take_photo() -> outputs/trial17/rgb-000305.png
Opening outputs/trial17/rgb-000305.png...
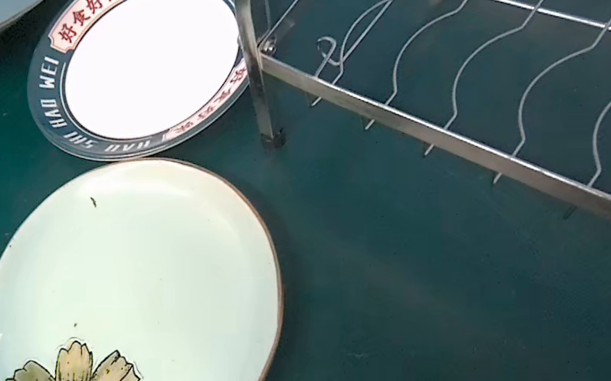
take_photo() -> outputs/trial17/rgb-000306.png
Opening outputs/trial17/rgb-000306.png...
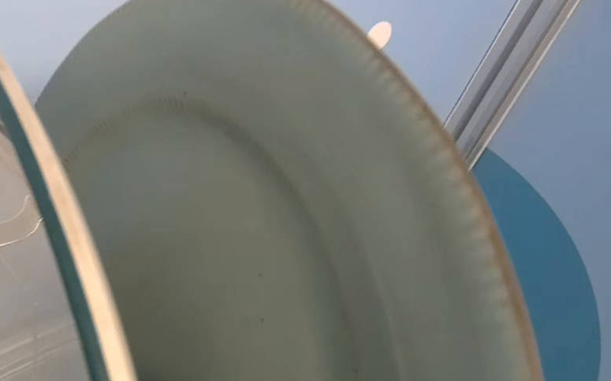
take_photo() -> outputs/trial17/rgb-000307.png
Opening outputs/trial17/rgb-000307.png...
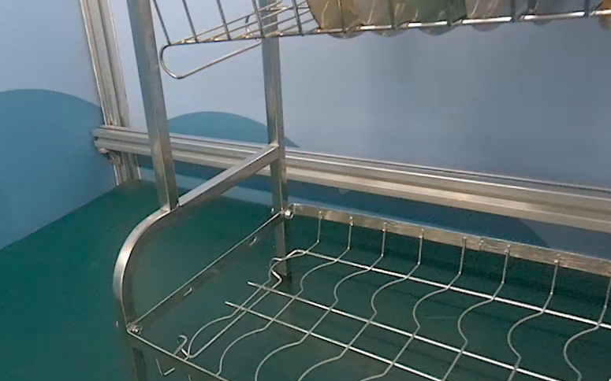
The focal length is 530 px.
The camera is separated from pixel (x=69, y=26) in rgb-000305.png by 46 centimeters.
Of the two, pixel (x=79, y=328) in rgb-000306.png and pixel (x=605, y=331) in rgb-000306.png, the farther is pixel (x=605, y=331) in rgb-000306.png.
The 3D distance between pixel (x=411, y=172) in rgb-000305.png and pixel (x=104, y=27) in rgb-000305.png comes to 28 centimeters.
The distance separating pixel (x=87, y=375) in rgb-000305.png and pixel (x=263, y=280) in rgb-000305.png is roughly 13 centimeters.
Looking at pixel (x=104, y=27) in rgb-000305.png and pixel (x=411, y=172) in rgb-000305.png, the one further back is pixel (x=104, y=27) in rgb-000305.png.
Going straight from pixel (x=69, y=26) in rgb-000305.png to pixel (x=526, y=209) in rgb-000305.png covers 37 centimeters.
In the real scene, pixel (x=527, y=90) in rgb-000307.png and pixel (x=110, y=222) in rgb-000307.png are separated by 55 centimeters, point to point.
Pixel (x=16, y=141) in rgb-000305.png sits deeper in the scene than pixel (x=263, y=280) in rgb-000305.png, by 10 centimeters.
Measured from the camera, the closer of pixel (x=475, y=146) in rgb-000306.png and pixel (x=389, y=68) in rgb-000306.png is pixel (x=389, y=68) in rgb-000306.png.
